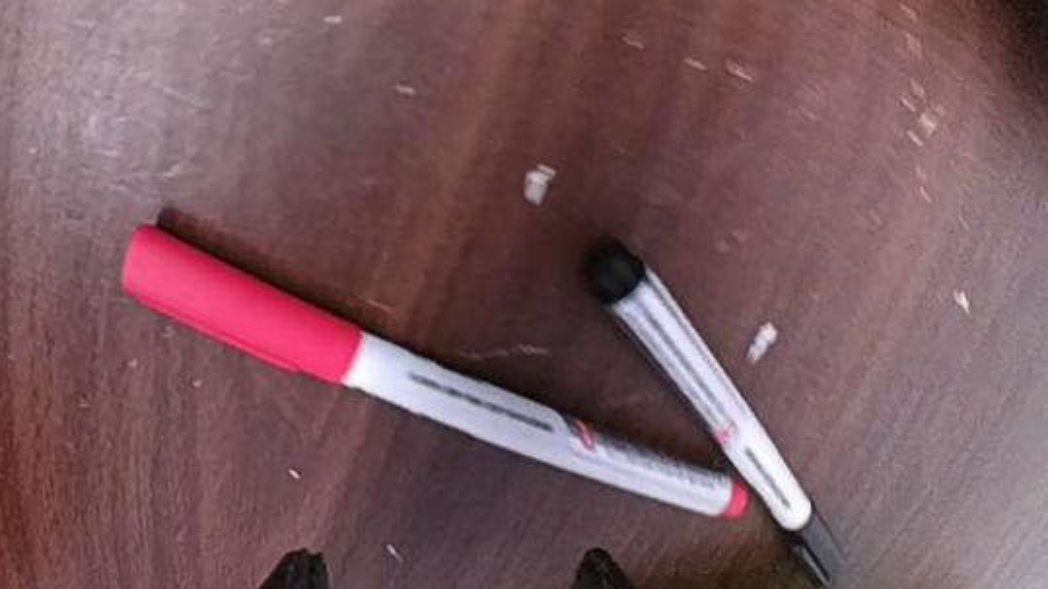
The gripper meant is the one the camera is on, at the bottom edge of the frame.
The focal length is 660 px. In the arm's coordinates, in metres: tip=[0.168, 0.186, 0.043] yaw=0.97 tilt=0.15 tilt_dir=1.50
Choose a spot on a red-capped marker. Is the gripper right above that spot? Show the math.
Red-capped marker: pixel (409, 370)
Where the gripper would land: (422, 442)
Offset right in the picture ~ -0.002 m
Offset up in the picture ~ 0.022 m
Picture right, in the arm's axes = (cos(yaw), sin(yaw)) = (cos(0.97), sin(0.97)) = (0.565, 0.825)
Picture up, in the arm's axes = (-sin(yaw), cos(yaw)) = (-0.825, 0.565)
Move = offset right * picture right + offset up * picture up = -0.002 * (0.565, 0.825) + 0.022 * (-0.825, 0.565) = (-0.019, 0.011) m
Target = tip + move = (0.168, 0.186) + (-0.019, 0.011) = (0.149, 0.197) m
Distance to move = sqrt((-0.019)**2 + 0.011**2) = 0.022 m
Lined up (within 0.02 m)? 0.022 >= 0.02, so no
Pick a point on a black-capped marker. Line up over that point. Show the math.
Black-capped marker: pixel (704, 405)
Where the gripper would land: (422, 442)
Offset right in the picture ~ 0.056 m
Offset up in the picture ~ 0.007 m
Picture right, in the arm's axes = (cos(yaw), sin(yaw)) = (cos(0.97), sin(0.97)) = (0.565, 0.825)
Picture up, in the arm's axes = (-sin(yaw), cos(yaw)) = (-0.825, 0.565)
Move = offset right * picture right + offset up * picture up = 0.056 * (0.565, 0.825) + 0.007 * (-0.825, 0.565) = (0.026, 0.050) m
Target = tip + move = (0.168, 0.186) + (0.026, 0.050) = (0.194, 0.236) m
Distance to move = sqrt(0.026**2 + 0.050**2) = 0.056 m
Lined up already (within 0.02 m)? 0.056 >= 0.02, so no
